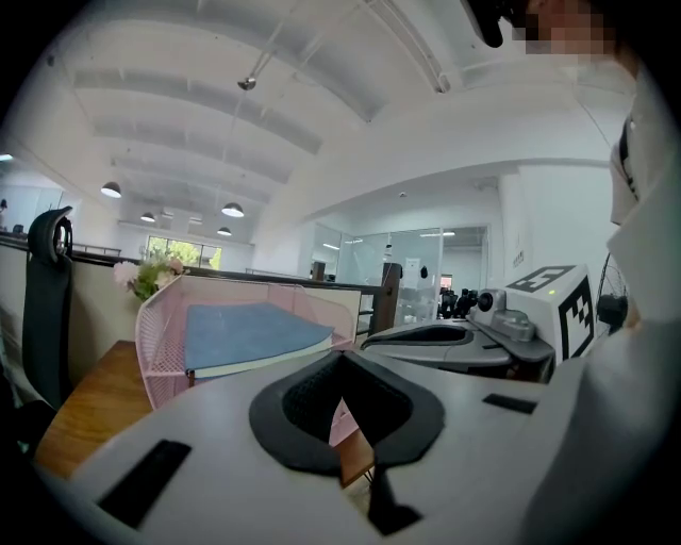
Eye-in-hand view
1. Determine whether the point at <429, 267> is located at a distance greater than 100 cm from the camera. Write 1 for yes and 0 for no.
1
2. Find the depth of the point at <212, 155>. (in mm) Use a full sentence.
In this image, the depth of the point at <212, 155> is roughly 2647 mm.
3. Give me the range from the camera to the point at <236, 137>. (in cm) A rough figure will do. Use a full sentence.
The estimated depth of the point at <236, 137> from the camera is 237 cm.
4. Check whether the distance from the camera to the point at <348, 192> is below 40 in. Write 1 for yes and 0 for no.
0
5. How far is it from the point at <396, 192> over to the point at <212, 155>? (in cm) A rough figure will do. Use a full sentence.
distance from the point at <396, 192> to the point at <212, 155> is roughly 414 cm
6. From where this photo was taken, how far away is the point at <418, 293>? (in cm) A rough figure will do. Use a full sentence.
In this image, the depth of the point at <418, 293> is roughly 320 cm.
